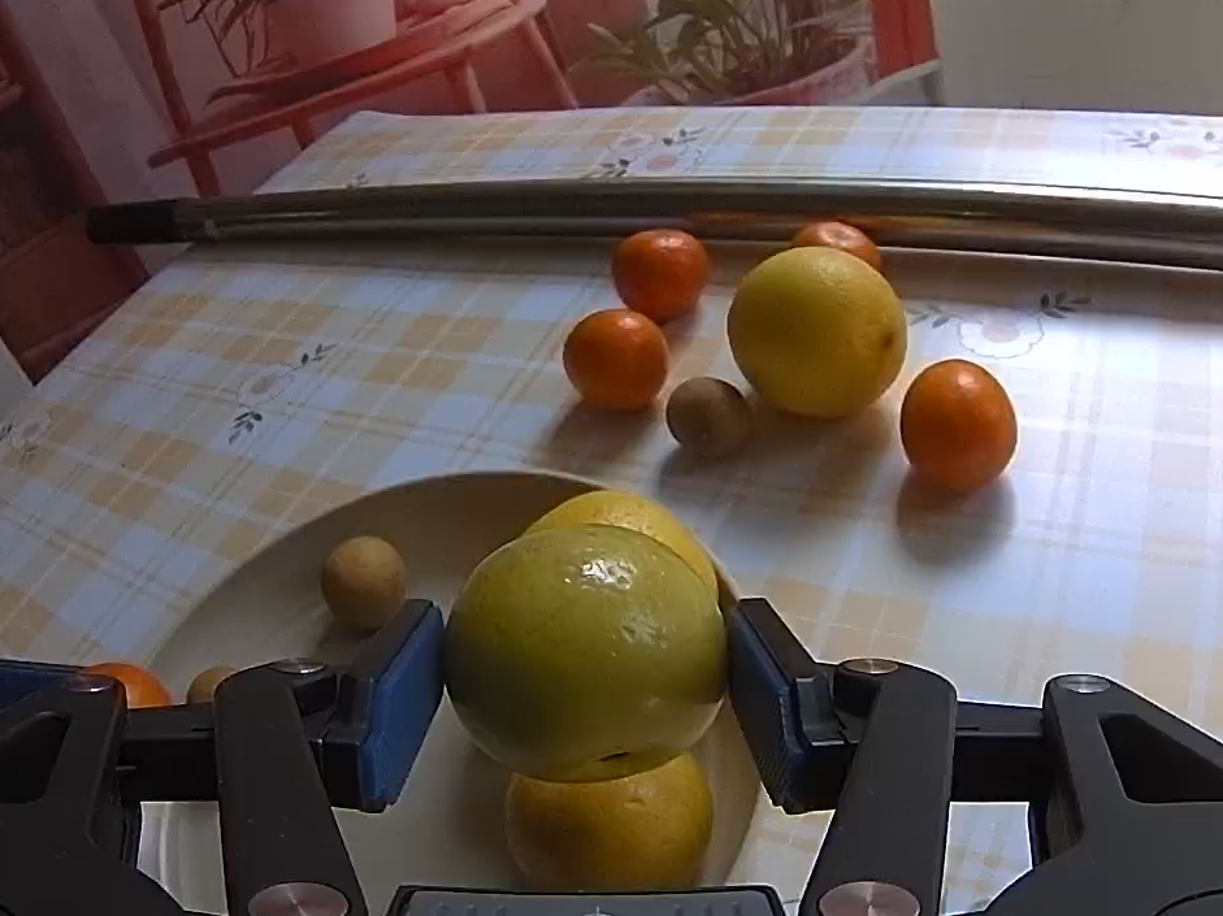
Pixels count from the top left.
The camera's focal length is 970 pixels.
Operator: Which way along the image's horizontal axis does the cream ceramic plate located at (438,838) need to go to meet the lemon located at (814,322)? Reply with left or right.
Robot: right
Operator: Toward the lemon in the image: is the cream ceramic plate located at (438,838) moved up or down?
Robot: up
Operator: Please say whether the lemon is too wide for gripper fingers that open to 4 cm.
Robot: yes
